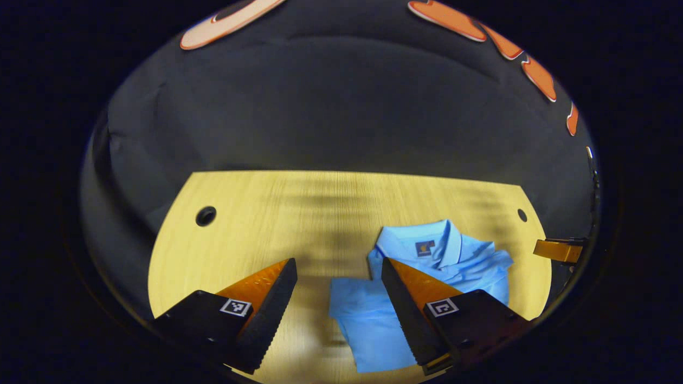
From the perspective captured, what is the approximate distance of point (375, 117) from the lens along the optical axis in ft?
0.843

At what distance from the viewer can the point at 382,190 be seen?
37.1 cm

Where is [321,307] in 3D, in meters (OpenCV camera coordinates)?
(-0.029, 0.191, 0.200)

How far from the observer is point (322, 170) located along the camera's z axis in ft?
1.255

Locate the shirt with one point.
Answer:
(460,273)

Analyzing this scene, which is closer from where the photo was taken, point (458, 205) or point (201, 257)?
point (201, 257)

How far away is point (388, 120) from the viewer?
10.31 inches

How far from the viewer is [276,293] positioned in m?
0.088

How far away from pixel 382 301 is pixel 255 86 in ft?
1.370

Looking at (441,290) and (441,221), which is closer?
(441,290)

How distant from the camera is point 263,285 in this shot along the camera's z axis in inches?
3.61

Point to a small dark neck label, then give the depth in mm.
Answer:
(425,248), 264 mm

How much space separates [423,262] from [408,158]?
0.238 m

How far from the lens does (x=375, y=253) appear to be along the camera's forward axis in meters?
0.262

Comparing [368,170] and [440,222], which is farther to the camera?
[368,170]

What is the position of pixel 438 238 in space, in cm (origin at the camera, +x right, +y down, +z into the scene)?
(18.1, 9.7, 27.7)

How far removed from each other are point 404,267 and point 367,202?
9.10 inches

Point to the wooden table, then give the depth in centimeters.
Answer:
[275,214], 31.5 centimeters

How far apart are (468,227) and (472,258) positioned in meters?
0.088

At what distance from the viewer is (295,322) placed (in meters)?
0.177
